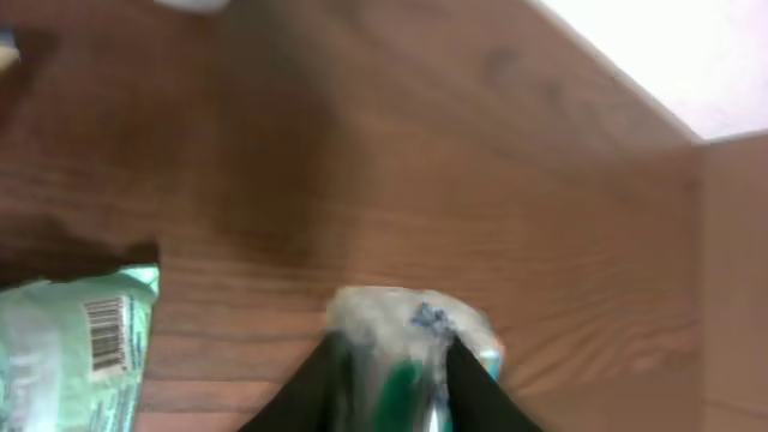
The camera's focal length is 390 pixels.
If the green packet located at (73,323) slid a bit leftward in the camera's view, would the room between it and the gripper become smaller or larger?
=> Larger
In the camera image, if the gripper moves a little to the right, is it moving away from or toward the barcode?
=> Away from
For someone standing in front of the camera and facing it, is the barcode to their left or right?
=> Right
